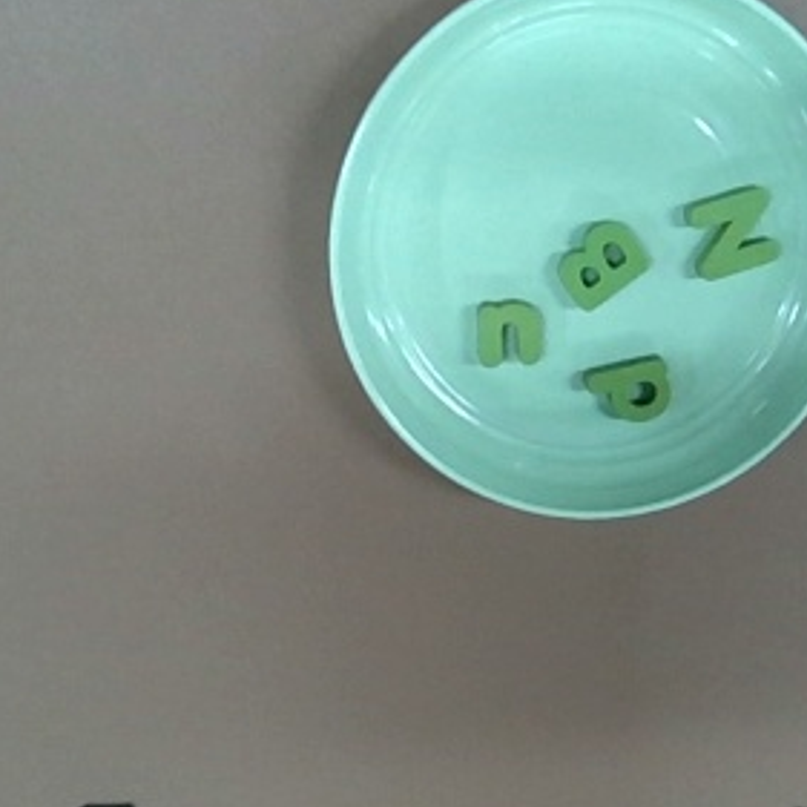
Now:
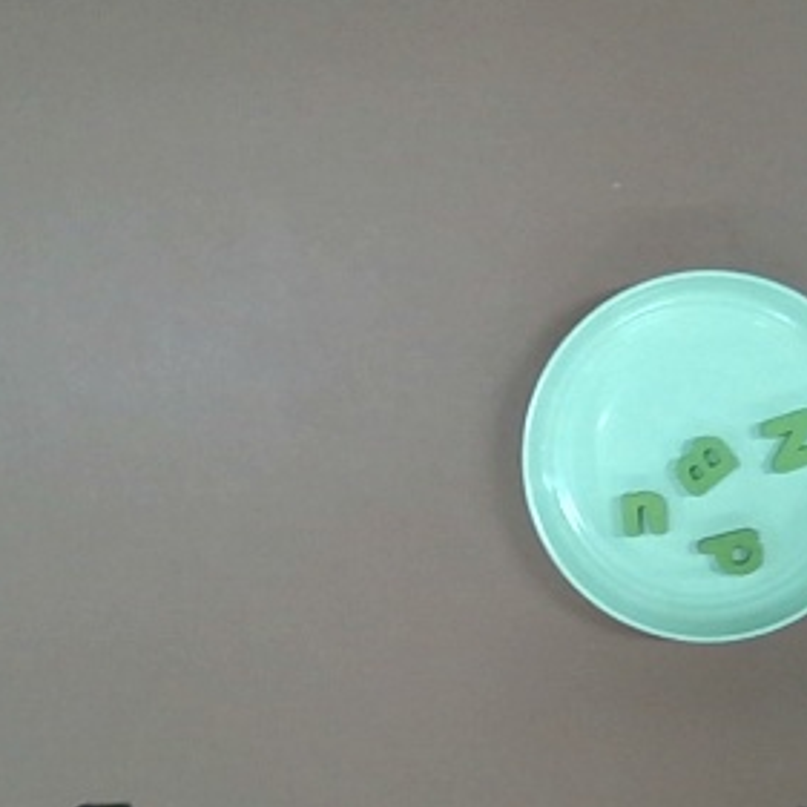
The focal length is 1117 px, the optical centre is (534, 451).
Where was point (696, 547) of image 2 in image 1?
[580, 380]
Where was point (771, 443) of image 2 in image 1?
[699, 235]
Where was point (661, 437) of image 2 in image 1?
[542, 220]
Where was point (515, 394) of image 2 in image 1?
[319, 140]
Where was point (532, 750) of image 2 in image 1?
[342, 646]
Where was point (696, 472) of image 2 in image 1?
[590, 275]
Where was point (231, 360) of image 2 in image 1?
out of view
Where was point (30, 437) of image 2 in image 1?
out of view
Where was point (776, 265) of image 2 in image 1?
out of view
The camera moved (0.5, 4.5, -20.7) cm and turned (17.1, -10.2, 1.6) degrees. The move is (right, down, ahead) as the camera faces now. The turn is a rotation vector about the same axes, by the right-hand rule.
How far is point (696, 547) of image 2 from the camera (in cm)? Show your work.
In image 1: (580, 380)
Lens distortion: small
With the camera's turn undone = (580, 380) rotated by (-17.1, 10.2, -1.6) degrees = (791, 717)
Disparity in y = 717 − 547 = 170 px
Pixels from centre = 717 − 451 = 266 px
Depth = (focal length × move down − pixels from centre × move ahead) / disparity = (1117 × 4.5 − 266 × (-20.7)) / 170 = (5026.5 − (-5506.2)) / 170 = 10532.7 / 170 = 62.0 cm
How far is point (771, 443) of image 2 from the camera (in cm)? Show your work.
In image 1: (699, 235)
Lens distortion: small
With the camera's turn undone = (699, 235) rotated by (-17.1, 10.2, -1.6) degrees = (906, 563)
Disparity in x = 906 − 771 = 135 px
Pixels from centre = 906 − 534 = 372 px
Depth = (focal length × move right − pixels from centre × move ahead) / disparity = (1117 × 0.5 − 372 × (-20.7)) / 135 = (558.5 − (-7700.4)) / 135 = 8258.9 / 135 = 61.2 cm
